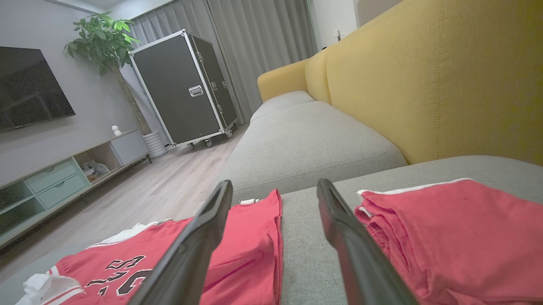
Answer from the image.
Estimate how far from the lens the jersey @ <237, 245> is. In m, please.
It's roughly 0.267 meters from the lens.
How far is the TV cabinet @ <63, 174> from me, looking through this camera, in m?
Roughly 1.755 meters from the viewpoint.
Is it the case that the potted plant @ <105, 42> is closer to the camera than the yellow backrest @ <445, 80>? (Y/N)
N
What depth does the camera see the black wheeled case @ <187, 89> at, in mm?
Its depth is about 2403 millimeters.
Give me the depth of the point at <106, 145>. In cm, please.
Looks like 229.4 centimeters.
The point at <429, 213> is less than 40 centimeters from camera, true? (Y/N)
Y
